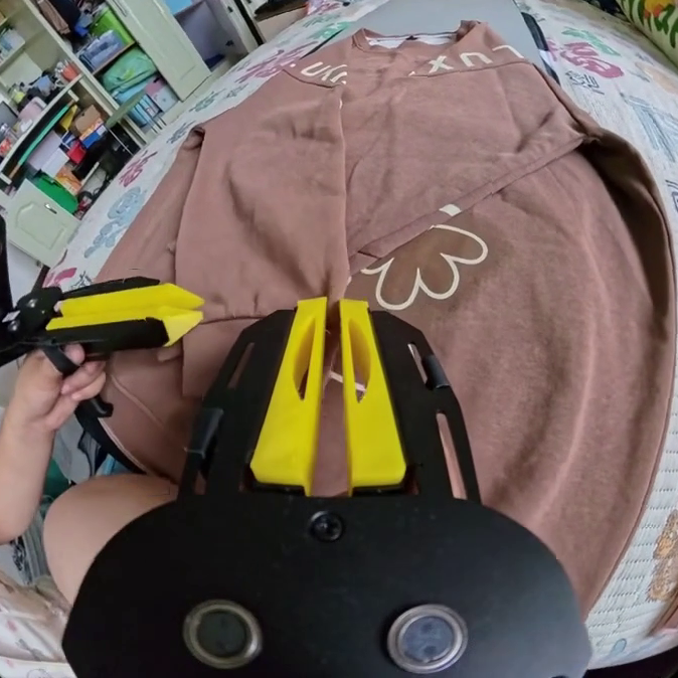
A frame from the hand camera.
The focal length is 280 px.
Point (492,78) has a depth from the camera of 36.1 cm.
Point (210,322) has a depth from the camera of 32.6 cm.
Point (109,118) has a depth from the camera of 194.7 cm.
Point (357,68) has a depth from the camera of 49.7 cm.
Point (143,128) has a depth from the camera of 241.7 cm.
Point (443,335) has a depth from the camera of 26.9 cm.
